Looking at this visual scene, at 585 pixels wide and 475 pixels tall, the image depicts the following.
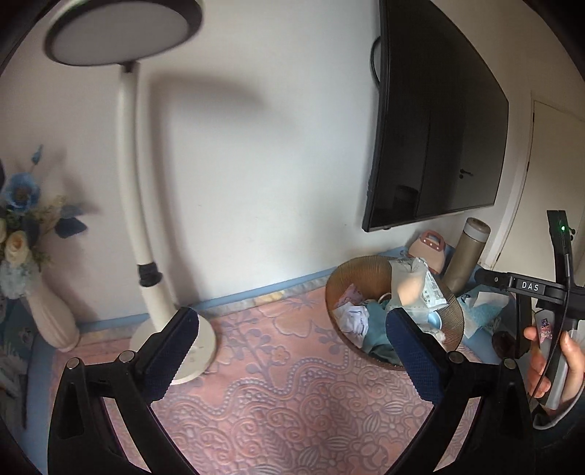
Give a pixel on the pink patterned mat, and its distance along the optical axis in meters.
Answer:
(293, 409), 0.247 meters

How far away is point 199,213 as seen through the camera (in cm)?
34.3

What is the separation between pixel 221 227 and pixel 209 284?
122 millimetres

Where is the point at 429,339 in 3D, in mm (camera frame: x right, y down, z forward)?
(57, 40, 74)

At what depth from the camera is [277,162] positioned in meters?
0.36

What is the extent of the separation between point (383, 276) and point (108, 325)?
23.43 inches

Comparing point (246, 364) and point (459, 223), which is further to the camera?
point (459, 223)

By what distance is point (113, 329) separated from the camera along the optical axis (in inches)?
12.52

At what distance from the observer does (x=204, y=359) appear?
290 mm

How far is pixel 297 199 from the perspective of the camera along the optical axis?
41.2 centimetres

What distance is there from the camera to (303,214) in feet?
1.43

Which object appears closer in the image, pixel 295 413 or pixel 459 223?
pixel 295 413

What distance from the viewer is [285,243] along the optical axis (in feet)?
1.48

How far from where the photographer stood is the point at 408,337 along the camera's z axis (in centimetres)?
8.1

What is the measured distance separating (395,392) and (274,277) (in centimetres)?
33.1

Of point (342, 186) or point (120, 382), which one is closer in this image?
point (120, 382)

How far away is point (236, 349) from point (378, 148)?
0.39m

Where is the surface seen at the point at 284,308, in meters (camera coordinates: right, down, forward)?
(-0.010, 0.123, 0.414)
